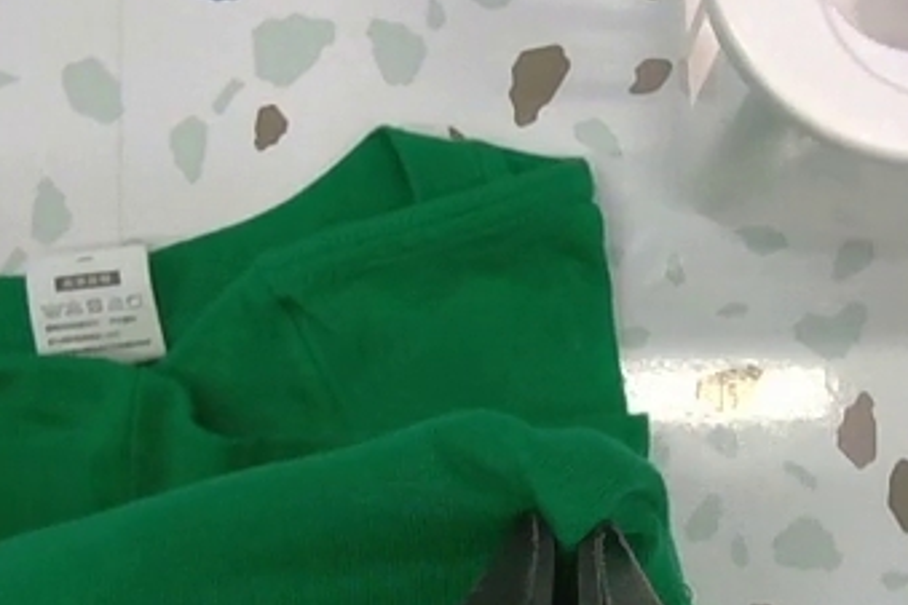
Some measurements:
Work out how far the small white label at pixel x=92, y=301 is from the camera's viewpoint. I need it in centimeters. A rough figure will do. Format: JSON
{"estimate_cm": 27}
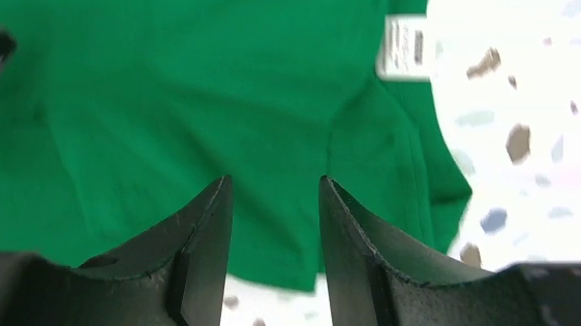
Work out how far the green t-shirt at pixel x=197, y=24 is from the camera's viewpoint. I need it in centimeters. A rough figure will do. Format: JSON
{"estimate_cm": 22}
